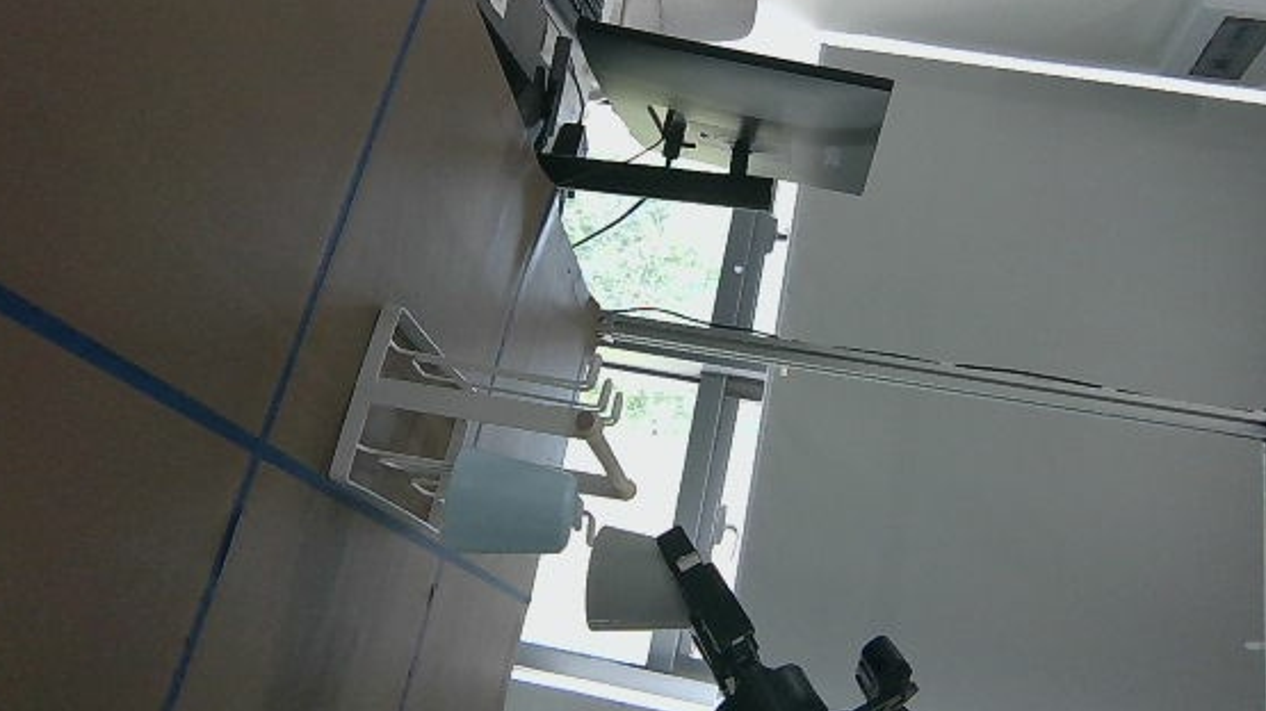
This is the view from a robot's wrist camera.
(1) Quick question, how long is the light blue cup near (509, 507), in centimeters?
Solution: ~9.5 centimeters.
